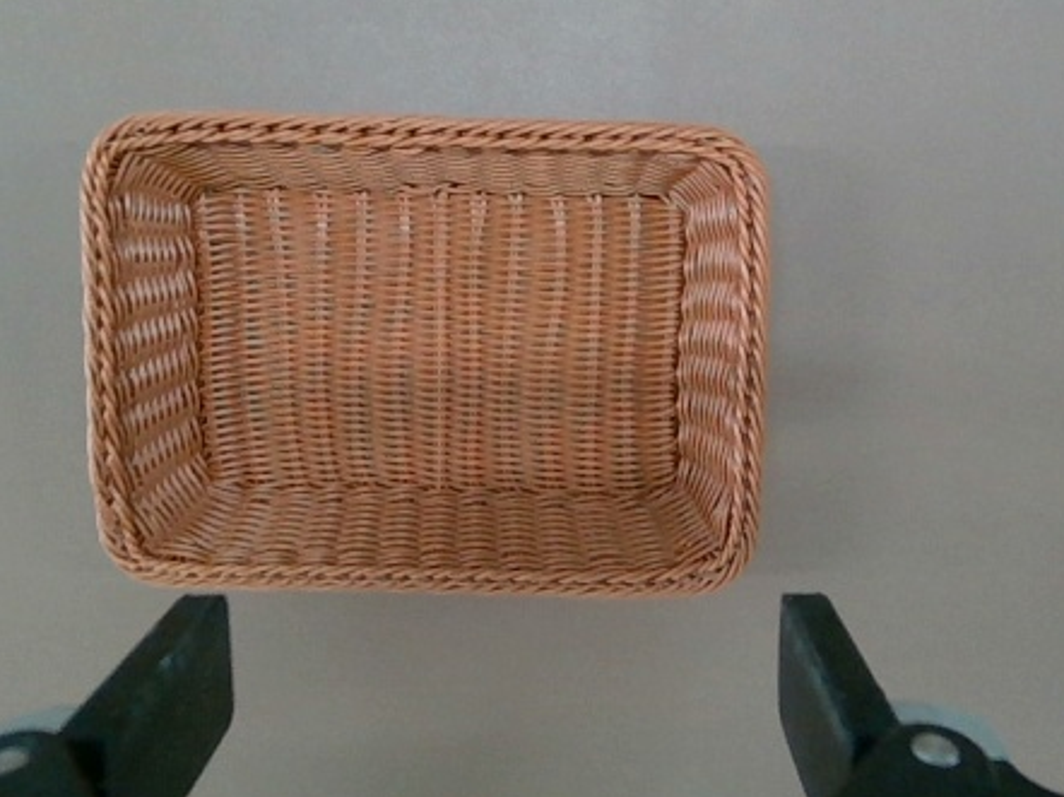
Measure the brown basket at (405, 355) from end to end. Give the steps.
Physical size ≈ 33.5 cm
Edges: (87, 347), (761, 361)
Size in pixels = √((761 − 87)² + (361 − 347)²) = 674 px
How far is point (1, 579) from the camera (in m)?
0.538
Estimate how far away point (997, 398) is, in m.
0.538
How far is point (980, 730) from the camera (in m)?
0.554
